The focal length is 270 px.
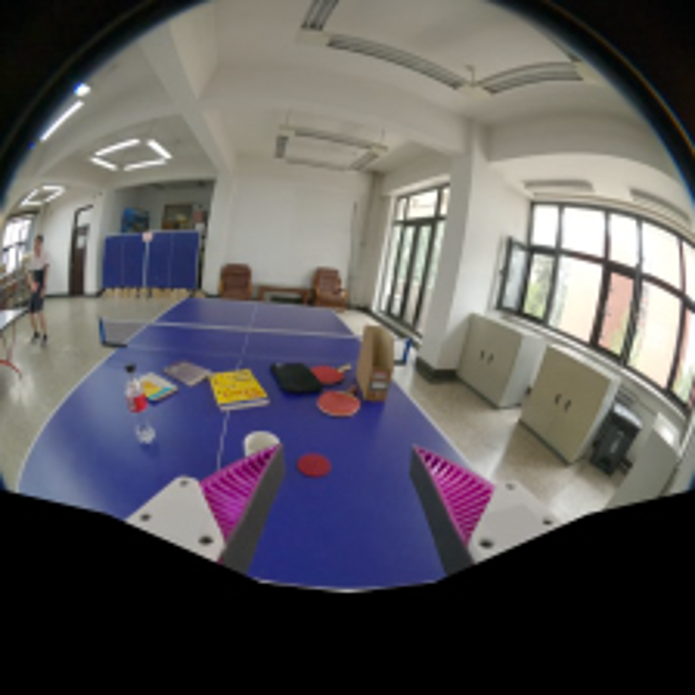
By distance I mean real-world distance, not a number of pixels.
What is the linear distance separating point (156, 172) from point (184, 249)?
2.550 m

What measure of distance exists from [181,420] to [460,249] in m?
3.284

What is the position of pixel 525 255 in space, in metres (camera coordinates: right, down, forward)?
(2.774, -1.414, 3.384)

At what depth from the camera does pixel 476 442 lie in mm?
2155

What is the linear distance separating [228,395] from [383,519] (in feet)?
2.215

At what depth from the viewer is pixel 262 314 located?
6.979 ft

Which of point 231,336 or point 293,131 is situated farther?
point 293,131

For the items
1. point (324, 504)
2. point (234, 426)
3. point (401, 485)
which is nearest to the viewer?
point (324, 504)

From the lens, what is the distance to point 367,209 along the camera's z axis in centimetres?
633.1

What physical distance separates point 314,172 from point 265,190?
1293 mm

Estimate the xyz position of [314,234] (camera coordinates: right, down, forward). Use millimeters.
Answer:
(-808, -2744, 6212)

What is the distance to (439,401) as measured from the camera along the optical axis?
2.853m

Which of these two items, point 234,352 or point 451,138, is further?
point 451,138

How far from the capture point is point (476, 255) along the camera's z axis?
302.4 cm

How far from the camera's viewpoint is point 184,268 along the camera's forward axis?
17.353ft

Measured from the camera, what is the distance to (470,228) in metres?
2.862

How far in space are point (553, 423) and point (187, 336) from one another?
3175 mm

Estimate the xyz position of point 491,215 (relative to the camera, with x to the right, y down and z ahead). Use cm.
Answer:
(188.3, -171.6, 288.5)

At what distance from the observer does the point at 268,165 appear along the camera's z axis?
17.131 ft

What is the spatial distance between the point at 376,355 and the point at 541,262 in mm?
3722

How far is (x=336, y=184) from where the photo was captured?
19.275ft

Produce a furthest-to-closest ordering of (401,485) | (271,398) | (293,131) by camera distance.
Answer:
(293,131) → (271,398) → (401,485)

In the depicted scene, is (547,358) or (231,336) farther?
(547,358)
